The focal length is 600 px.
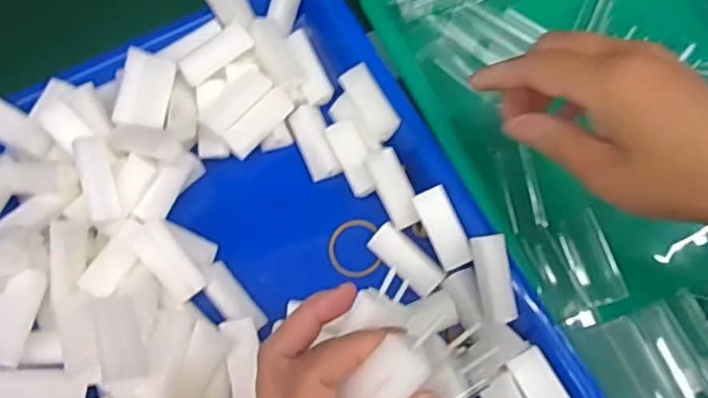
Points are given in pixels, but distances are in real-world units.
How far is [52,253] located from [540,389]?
0.835ft

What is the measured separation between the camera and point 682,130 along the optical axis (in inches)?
9.50

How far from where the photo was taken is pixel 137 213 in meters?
0.325

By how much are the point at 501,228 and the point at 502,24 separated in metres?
0.138

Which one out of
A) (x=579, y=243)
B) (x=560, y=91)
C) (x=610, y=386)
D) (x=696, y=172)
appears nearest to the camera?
(x=696, y=172)

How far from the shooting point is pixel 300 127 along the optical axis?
0.369 metres

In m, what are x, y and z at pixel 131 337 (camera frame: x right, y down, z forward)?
(-0.106, 0.066, 0.283)

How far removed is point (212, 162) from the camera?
36.4cm

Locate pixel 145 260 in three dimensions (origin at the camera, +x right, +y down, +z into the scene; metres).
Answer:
(-0.109, 0.032, 0.312)

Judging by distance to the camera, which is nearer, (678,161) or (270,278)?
(678,161)

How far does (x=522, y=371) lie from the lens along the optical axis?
1.003 ft

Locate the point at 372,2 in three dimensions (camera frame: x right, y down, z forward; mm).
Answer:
(12, -124, 382)

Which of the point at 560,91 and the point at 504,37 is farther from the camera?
the point at 504,37

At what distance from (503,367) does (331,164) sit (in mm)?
148

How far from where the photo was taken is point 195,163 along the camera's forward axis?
0.352m

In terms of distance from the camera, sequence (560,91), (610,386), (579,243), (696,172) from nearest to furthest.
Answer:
(696,172) < (560,91) < (610,386) < (579,243)

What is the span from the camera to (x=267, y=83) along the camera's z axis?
35.5cm

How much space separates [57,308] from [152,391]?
0.065 metres

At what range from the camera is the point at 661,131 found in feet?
0.802

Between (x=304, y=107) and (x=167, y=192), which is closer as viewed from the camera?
(x=167, y=192)

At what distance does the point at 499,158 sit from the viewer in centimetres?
37.4

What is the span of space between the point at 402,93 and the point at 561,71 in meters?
0.112

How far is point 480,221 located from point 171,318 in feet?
0.569
